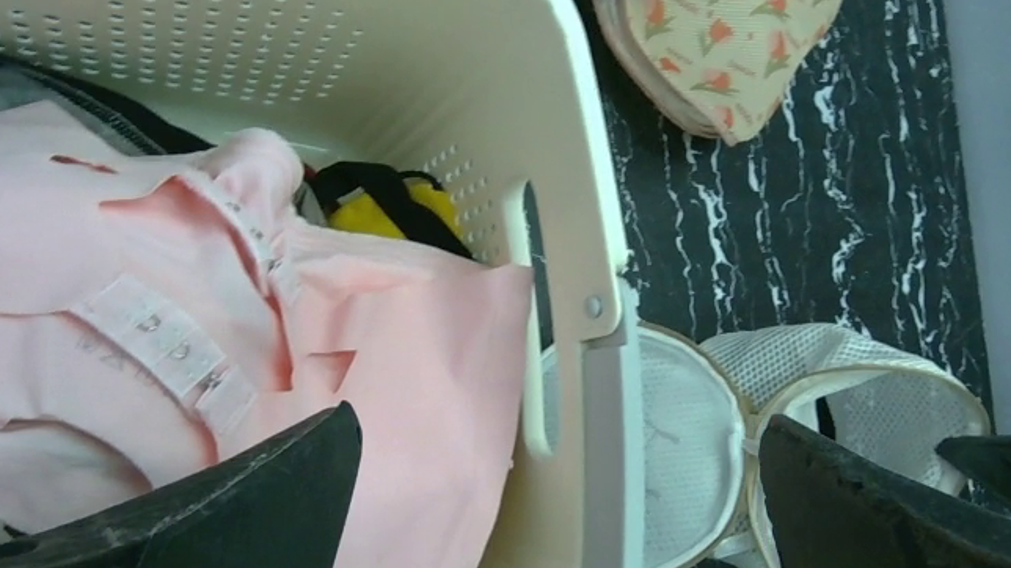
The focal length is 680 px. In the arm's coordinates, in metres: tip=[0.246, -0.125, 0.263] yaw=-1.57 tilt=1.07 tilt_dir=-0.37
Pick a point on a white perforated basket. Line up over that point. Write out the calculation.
White perforated basket: at (402, 55)
Where the gripper would land: (385, 407)
Offset right in the image ≈ 0.009 m
Offset up in the image ≈ 0.142 m
Image right, in the arm's axes = (cos(yaw), sin(yaw)) = (cos(-1.57), sin(-1.57)) = (0.001, -1.000)
Image up, in the arm's axes = (-sin(yaw), cos(yaw)) = (1.000, 0.001)
Move = offset right * image right + offset up * image up = 0.009 * (0.001, -1.000) + 0.142 * (1.000, 0.001) = (0.142, -0.009) m
New position = tip + move = (0.246, -0.125) + (0.142, -0.009) = (0.388, -0.134) m
Distance to move = sqrt(0.142^2 + (-0.009)^2) = 0.142 m
Lined up to begin with (within 0.02 m)? 0.142 >= 0.02, so no
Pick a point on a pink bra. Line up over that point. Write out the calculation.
Pink bra: at (79, 251)
Where the gripper would land: (385, 407)
Offset right in the image ≈ -0.093 m
Offset up in the image ≈ 0.045 m
Image right, in the arm's axes = (cos(yaw), sin(yaw)) = (cos(-1.57), sin(-1.57)) = (0.001, -1.000)
Image up, in the arm's axes = (-sin(yaw), cos(yaw)) = (1.000, 0.001)
Move = offset right * image right + offset up * image up = -0.093 * (0.001, -1.000) + 0.045 * (1.000, 0.001) = (0.045, 0.093) m
New position = tip + move = (0.246, -0.125) + (0.045, 0.093) = (0.291, -0.032) m
Distance to move = sqrt(0.045^2 + 0.093^2) = 0.103 m
Lined up to begin with (within 0.02 m)? 0.103 >= 0.02, so no
